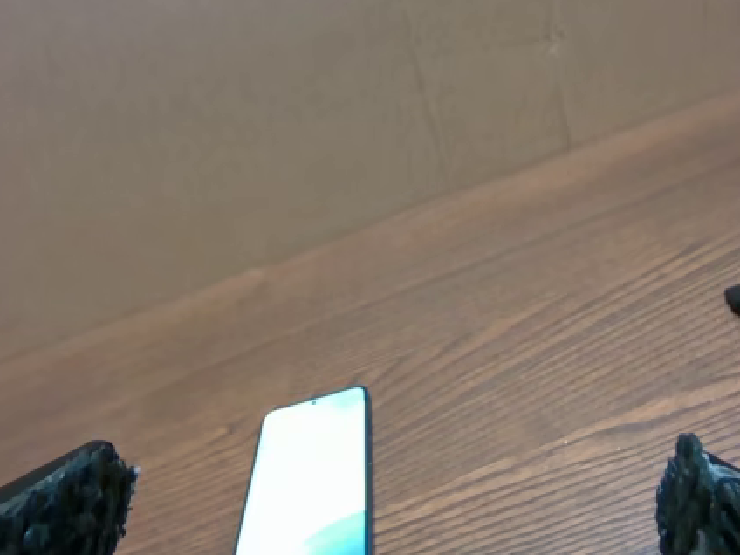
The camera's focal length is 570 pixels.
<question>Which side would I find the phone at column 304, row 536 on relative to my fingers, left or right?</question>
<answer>left</answer>
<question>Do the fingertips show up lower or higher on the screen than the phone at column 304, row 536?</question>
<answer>higher</answer>
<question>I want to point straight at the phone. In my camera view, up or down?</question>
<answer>down</answer>
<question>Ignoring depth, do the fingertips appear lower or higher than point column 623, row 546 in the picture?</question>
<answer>higher</answer>
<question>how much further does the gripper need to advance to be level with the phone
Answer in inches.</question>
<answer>5.2 inches</answer>
